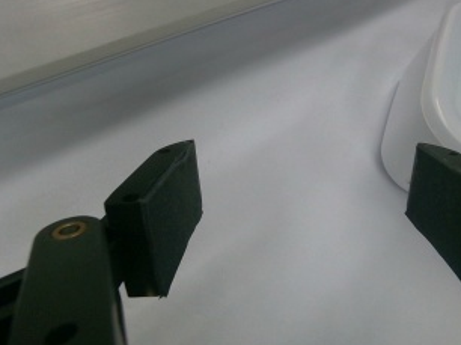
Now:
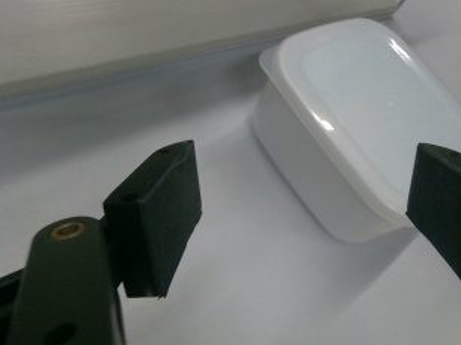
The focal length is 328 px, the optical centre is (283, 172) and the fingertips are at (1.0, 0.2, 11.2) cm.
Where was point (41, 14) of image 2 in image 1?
[37, 4]
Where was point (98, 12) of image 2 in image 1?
out of view
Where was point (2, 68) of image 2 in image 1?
[4, 62]
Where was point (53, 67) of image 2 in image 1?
[53, 55]
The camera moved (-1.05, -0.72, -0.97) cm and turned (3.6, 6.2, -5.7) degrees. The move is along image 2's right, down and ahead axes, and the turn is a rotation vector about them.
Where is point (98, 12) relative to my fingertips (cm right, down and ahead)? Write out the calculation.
In image 1: out of view, so can't triangulate
Estimated depth ~ 20.1 cm
Right of the camera ~ -11.5 cm
Down from the camera ~ -9.9 cm
From the fingertips = (right, down, depth) - fingertips = (-11.5, -9.9, 20.1) - (1.0, 0.2, 11.2) = (-12.5, -10.1, 8.9) cm
If I closed now, would that point be between the fingertips? no
